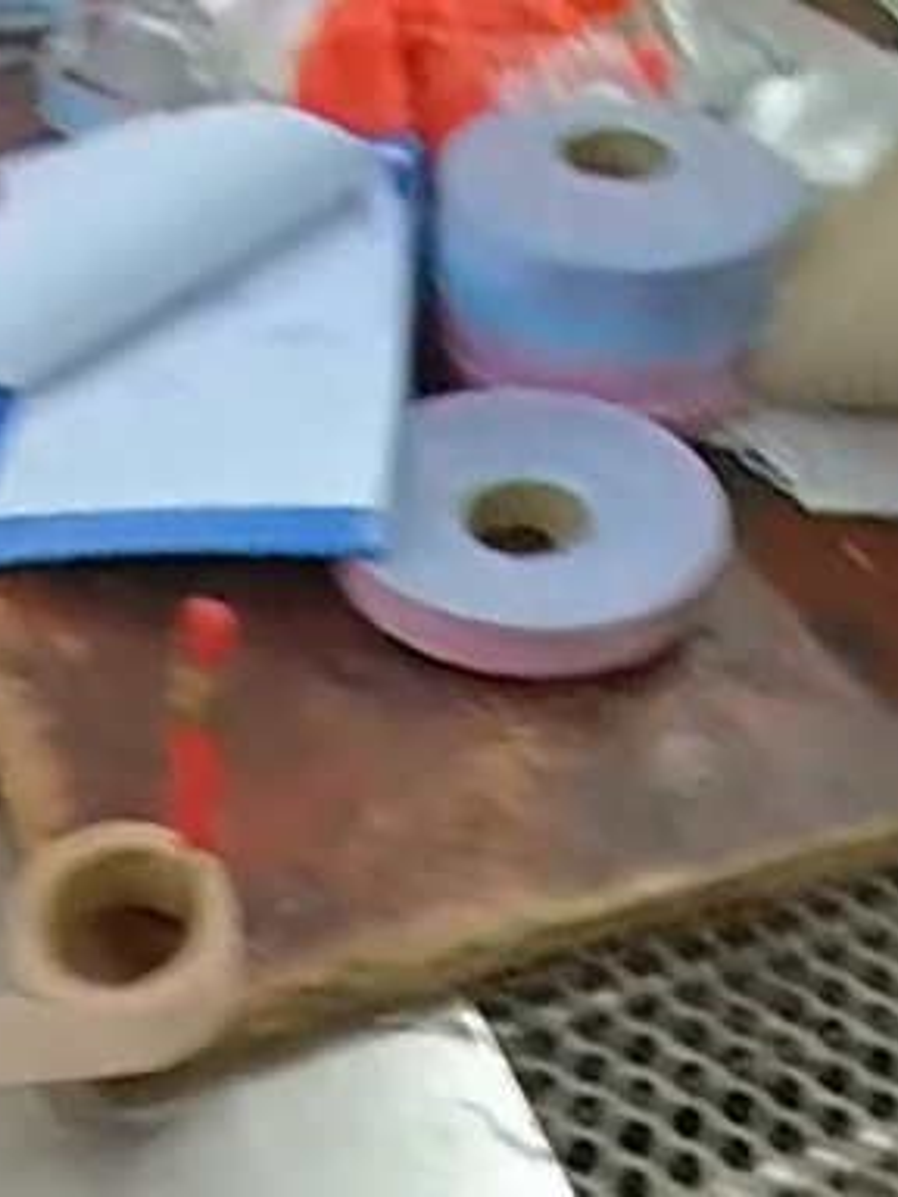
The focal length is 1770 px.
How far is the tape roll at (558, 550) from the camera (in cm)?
53.9
